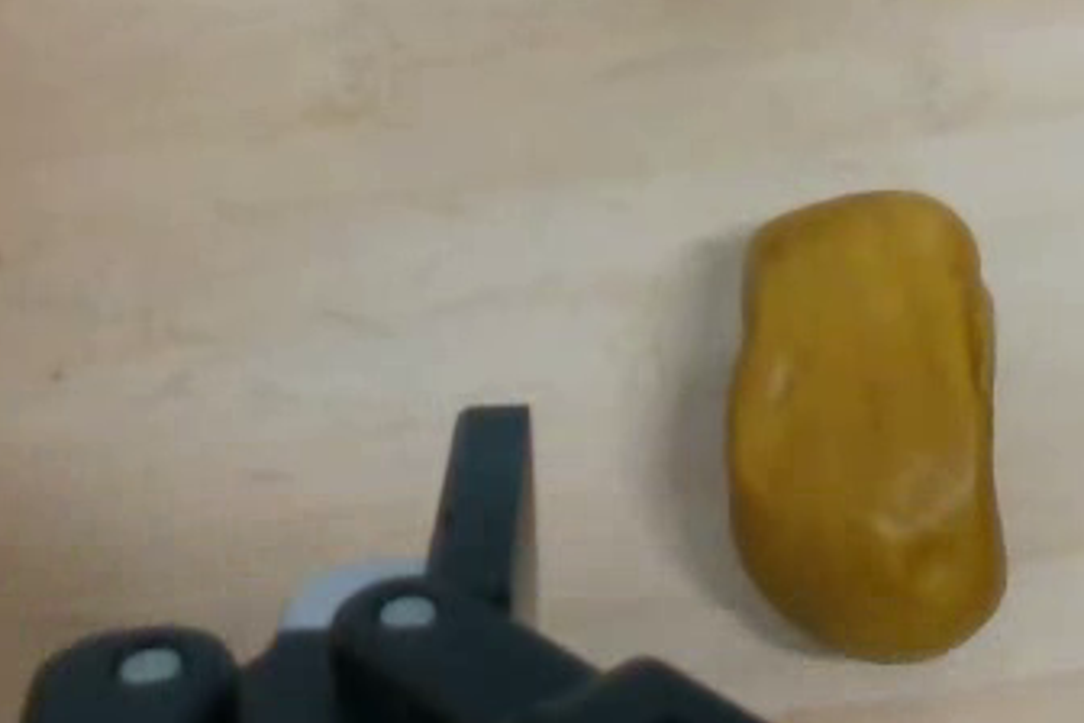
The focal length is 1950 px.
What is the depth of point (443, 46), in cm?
45.1
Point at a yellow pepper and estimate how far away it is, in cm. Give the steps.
Position in the image: (866, 492)
Edges: (850, 198), (875, 656)
Size in pixels = √((875 − 850)² + (656 − 198)²) = 459 px
Physical size ≈ 8.9 cm
Distance from the camera = focal length × physical size / size in pixels = 1950 × 8.9 / 459 = 37.8 cm
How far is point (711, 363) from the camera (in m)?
0.423
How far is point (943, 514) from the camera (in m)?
0.363
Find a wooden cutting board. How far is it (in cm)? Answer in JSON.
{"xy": [321, 124], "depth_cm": 44.4}
